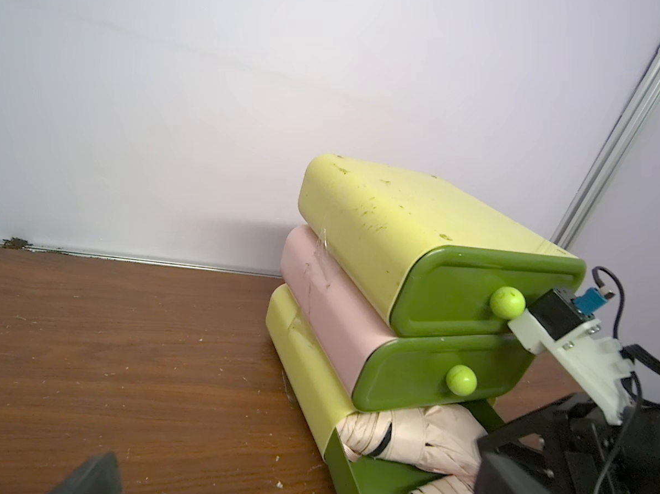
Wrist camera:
To be level with the round green drawer knob at pixel (461, 380), the gripper must still advance 164 mm.
The lateral move that lines the hand up with the round green drawer knob at pixel (461, 380) is 142 mm to the right.
